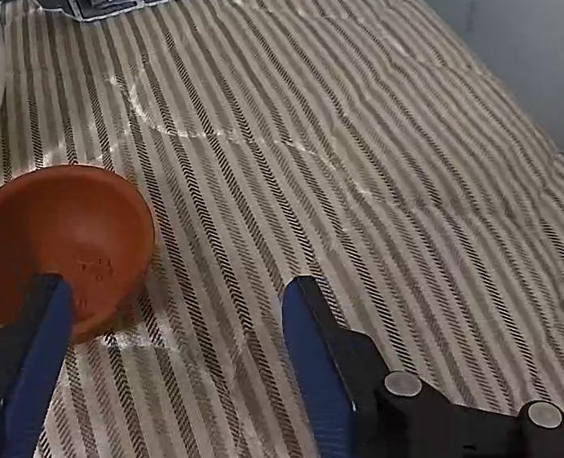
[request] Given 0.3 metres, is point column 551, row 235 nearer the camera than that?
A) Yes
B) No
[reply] A
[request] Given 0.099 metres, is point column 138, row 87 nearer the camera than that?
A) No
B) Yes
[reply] A
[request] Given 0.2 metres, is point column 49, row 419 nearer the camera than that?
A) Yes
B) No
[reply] A
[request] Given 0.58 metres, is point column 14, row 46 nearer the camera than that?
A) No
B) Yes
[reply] B
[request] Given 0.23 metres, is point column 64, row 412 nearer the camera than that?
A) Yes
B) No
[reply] A
